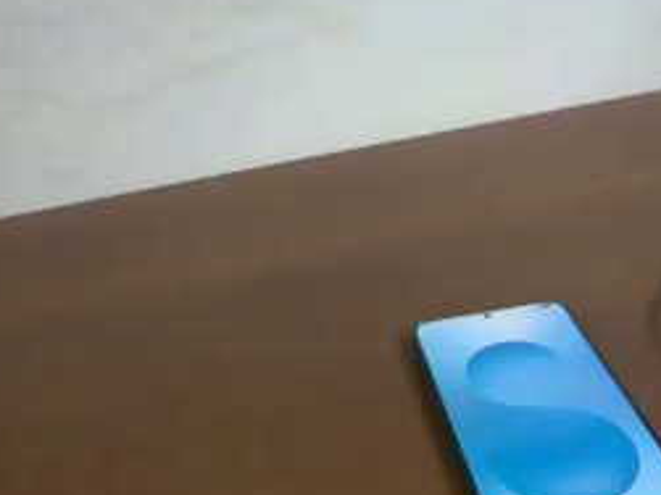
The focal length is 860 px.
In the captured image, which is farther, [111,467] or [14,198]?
[14,198]

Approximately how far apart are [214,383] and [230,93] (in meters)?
0.26

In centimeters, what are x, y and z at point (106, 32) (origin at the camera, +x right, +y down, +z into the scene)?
(-15.0, -14.3, 56.4)

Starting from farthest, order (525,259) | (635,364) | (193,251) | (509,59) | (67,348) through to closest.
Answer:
(509,59), (193,251), (525,259), (67,348), (635,364)

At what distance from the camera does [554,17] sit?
636mm

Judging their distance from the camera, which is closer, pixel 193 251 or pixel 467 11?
pixel 193 251

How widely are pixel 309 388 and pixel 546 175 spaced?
0.26 meters

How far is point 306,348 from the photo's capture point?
0.43 meters

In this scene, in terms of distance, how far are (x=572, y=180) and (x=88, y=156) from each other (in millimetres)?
329

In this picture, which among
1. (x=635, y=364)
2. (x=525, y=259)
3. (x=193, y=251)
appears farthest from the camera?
(x=193, y=251)

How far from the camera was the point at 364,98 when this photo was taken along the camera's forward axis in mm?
629

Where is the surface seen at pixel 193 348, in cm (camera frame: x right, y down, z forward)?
(-7.2, 5.3, 44.0)

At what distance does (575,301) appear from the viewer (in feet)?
1.46

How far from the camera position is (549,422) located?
355mm

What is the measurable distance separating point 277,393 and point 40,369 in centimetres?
13.1

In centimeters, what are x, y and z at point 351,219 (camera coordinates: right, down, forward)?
(1.2, -1.7, 54.7)

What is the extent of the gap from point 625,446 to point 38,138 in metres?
0.43

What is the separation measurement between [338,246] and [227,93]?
15.6 cm

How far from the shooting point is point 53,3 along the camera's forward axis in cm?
54.7

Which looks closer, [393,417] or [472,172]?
[393,417]

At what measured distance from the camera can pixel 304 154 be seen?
63.7cm

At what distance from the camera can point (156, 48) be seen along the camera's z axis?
57.7 centimetres

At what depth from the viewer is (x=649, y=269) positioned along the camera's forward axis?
0.46 m
